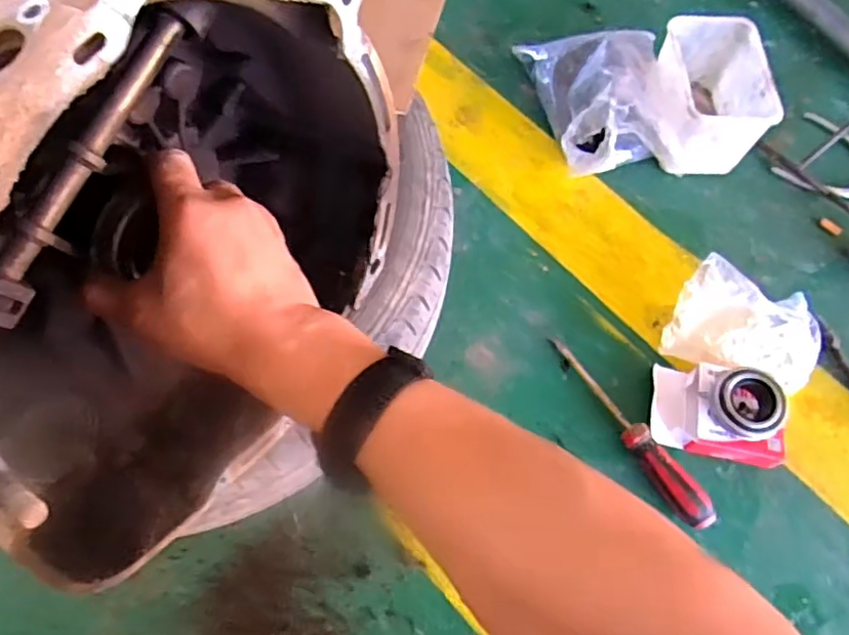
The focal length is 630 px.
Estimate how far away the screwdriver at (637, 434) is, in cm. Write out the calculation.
Opposite edges: (548, 338), (715, 523)
Physical size across the line of sight ≈ 24.4 cm
Size in the image = √((715 - 548)² + (523 - 338)²) = 249 px
Distance from the camera = focal length · physical size / size in the image = 630 · 24.4 / 249 = 61.7 cm
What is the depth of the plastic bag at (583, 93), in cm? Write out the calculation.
Opposite edges: (583, 34), (583, 175)
Physical size across the line of sight ≈ 17.1 cm
Size in the image = 175 - 34 = 141 px
Distance from the camera = focal length · physical size / size in the image = 630 · 17.1 / 141 = 76.4 cm
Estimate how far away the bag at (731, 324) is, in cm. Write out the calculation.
Opposite edges: (676, 298), (817, 361)
Physical size across the line of sight ≈ 16.1 cm
Size in the image = √((817 - 676)² + (361 - 298)²) = 154 px
Distance from the camera = focal length · physical size / size in the image = 630 · 16.1 / 154 = 65.9 cm
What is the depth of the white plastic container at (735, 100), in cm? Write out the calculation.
Opposite edges: (714, 15), (714, 174)
Physical size across the line of sight ≈ 19.0 cm
Size in the image = 174 - 15 = 159 px
Distance from the camera = focal length · physical size / size in the image = 630 · 19.0 / 159 = 75.3 cm
